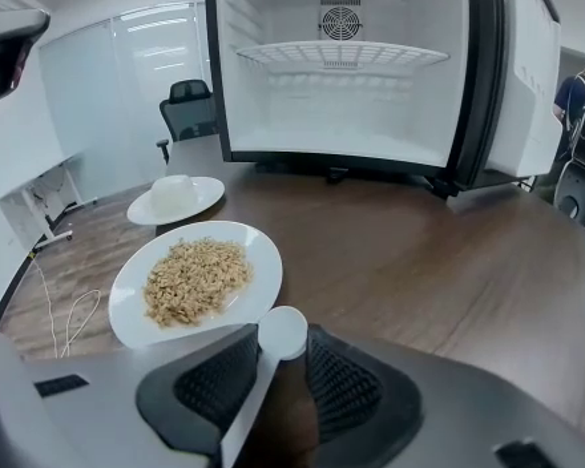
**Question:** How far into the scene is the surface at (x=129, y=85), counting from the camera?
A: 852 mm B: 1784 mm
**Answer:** B

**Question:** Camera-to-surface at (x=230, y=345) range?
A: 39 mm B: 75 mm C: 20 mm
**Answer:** B

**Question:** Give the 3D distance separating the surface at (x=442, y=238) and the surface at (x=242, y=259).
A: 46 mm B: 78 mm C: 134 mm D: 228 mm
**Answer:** D

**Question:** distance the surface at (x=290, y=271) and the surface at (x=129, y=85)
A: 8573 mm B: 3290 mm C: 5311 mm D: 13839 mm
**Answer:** B

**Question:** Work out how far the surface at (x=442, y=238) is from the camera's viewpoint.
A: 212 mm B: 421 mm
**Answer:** A

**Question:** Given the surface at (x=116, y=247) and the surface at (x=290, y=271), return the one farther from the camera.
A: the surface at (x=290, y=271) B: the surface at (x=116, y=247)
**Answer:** B

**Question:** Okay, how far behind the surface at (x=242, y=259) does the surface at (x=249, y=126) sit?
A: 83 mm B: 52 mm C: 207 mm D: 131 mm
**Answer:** C

